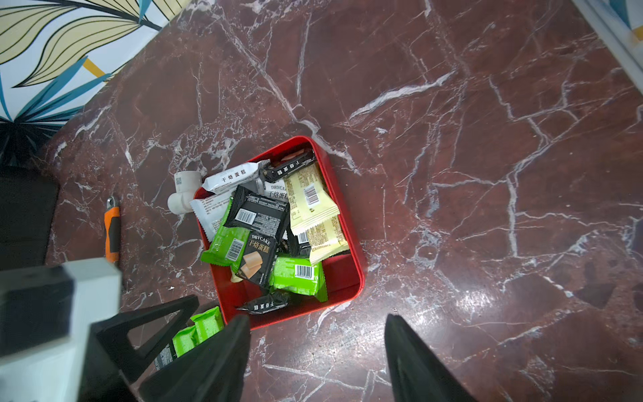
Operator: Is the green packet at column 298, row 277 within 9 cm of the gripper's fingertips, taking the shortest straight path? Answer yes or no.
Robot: No
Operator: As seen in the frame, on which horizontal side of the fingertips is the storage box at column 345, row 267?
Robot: right
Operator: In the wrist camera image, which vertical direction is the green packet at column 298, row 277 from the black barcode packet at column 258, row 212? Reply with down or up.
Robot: down
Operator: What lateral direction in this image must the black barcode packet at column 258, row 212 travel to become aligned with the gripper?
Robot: right
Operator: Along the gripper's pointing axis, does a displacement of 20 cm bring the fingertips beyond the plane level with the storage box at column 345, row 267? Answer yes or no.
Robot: Yes
